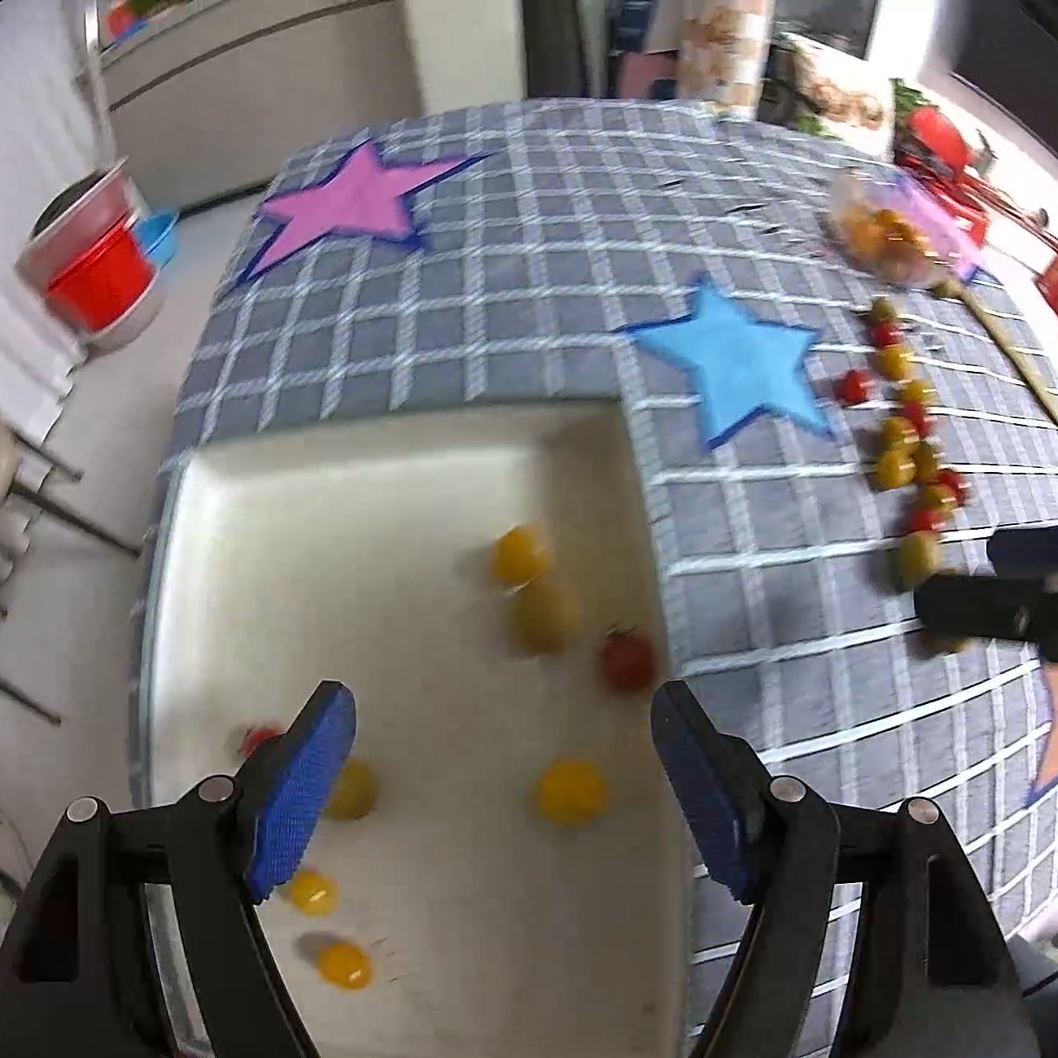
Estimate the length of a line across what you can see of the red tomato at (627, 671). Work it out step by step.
Real size: about 2.4 cm
Opposite edges: (627, 629), (627, 695)
Size in the image = 695 - 629 = 66 px
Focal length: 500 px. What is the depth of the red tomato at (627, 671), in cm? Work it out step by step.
Depth = focal length * real size / size in the image = 500 * 2.4 / 66 = 18.2 cm
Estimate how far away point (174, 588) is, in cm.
18.8
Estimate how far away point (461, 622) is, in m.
0.19
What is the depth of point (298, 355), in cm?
25.5
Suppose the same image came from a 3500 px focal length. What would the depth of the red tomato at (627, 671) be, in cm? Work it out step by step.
Depth = focal length * real size / size in the image = 3500 * 2.4 / 66 = 127.3 cm
